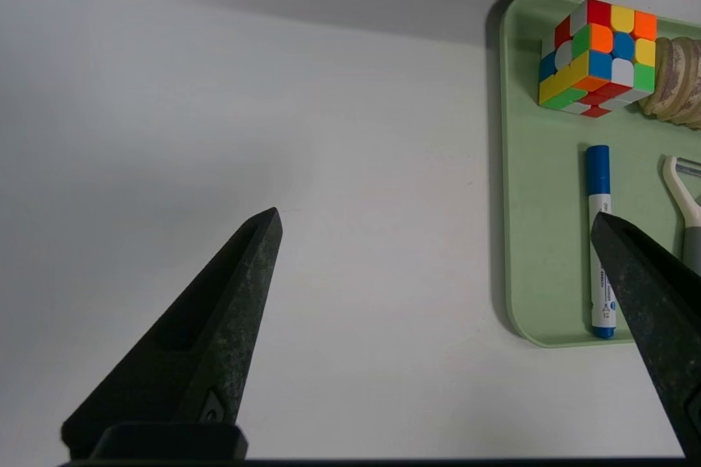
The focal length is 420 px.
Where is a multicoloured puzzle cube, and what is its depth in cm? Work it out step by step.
Location: (598, 47)
Endpoints: (542, 56), (655, 61)
Span in pixels = √((655 - 542)² + (61 - 56)²) = 113 px
Physical span ≈ 7.6 cm
Depth = focal length · physical span / span in pixels = 420 · 7.6 / 113 = 28.2 cm
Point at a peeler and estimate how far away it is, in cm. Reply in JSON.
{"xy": [698, 213], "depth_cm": 33.9}
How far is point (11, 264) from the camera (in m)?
0.22
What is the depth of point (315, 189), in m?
0.27
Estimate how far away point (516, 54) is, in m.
0.32
